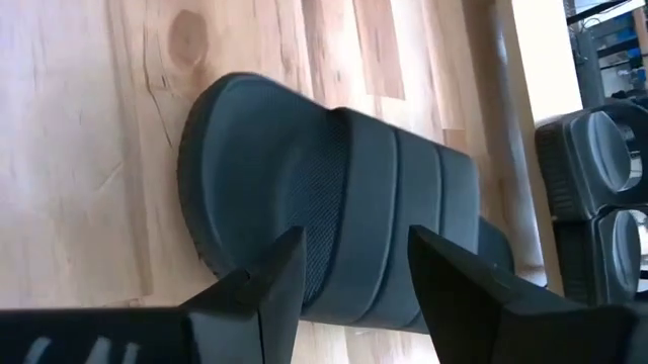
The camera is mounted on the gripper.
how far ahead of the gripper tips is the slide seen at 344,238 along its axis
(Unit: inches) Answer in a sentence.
Counting only the direction the gripper points, the slide seen at 344,238 is ahead of the jaw tips by 0.5 in.
